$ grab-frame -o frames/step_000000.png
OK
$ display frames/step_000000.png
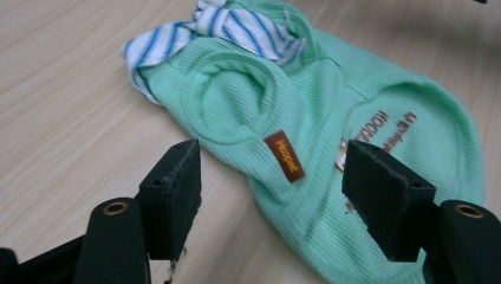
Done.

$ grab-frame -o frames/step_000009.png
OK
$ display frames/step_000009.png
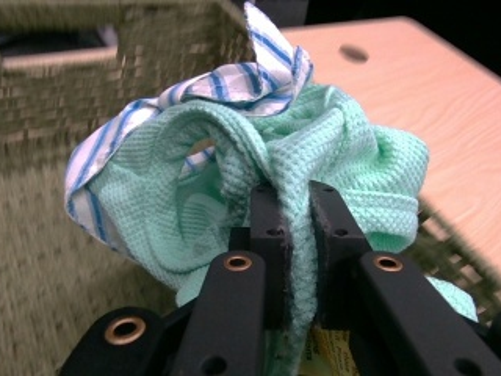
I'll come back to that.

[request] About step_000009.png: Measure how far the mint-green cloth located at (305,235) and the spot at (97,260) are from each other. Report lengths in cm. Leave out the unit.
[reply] 20
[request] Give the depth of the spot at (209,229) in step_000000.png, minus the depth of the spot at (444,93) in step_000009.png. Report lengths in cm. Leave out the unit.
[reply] -36
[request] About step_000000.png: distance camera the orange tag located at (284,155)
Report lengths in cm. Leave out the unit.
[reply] 15
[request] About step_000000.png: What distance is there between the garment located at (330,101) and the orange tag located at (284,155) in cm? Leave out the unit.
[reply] 6
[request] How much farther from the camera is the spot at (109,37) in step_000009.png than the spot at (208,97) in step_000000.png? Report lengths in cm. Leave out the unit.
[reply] 20
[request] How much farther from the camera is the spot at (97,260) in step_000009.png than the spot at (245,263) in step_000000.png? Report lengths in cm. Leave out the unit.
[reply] 9
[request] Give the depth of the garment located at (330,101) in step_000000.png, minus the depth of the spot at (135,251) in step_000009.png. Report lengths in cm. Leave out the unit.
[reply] 4
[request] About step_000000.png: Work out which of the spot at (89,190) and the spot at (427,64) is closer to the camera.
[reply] spot at (89,190)
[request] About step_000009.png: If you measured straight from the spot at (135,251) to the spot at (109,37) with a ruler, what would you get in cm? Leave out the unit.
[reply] 34
